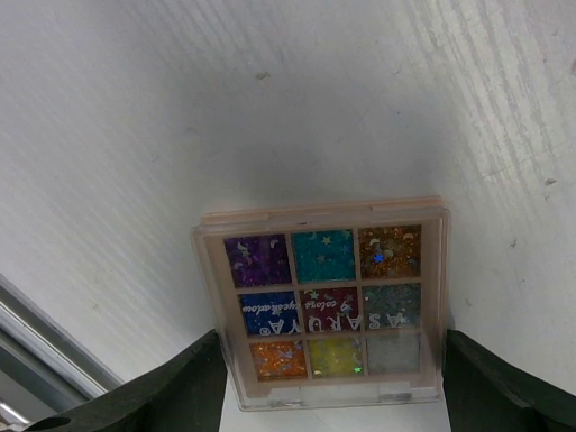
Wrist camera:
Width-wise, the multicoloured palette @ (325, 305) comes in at 7.1 centimetres.
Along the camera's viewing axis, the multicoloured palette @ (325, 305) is 13.6 centimetres out.
